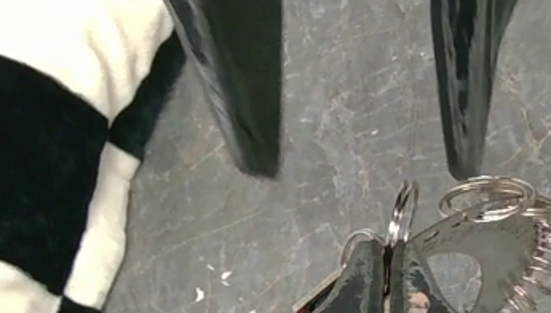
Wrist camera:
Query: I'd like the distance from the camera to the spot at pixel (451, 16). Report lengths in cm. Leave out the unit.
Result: 11.1
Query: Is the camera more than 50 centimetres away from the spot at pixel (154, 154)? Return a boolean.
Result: True
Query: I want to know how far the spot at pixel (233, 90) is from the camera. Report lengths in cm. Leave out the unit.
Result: 13.4
